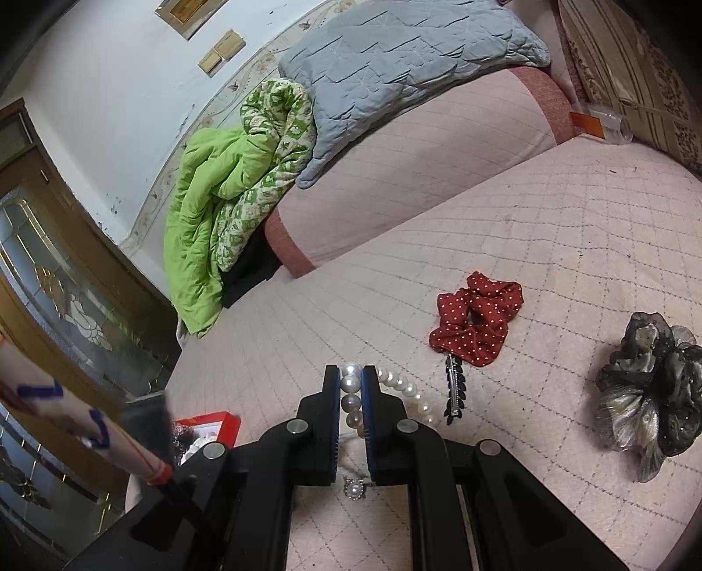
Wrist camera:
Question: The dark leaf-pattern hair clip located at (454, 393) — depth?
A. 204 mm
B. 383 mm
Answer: A

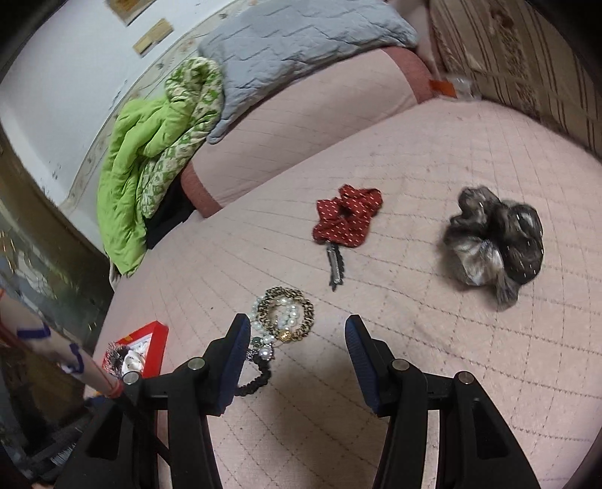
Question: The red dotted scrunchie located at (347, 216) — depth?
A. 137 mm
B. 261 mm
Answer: B

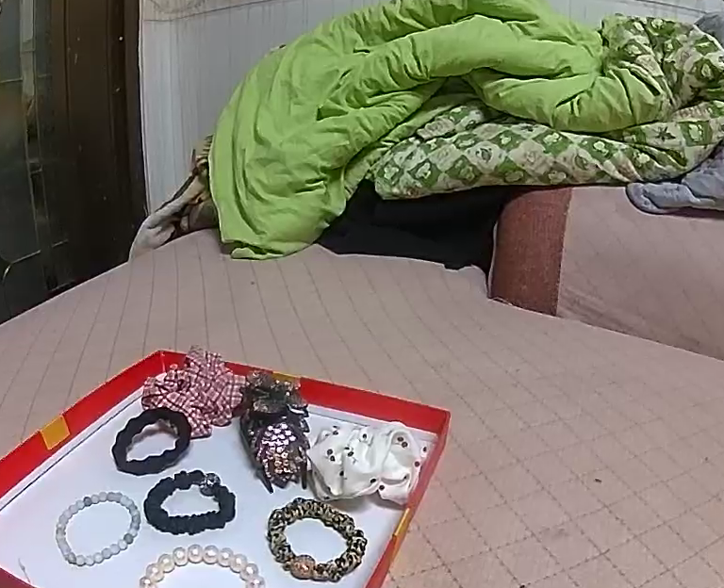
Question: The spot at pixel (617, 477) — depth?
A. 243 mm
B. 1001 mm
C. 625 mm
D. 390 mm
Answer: D

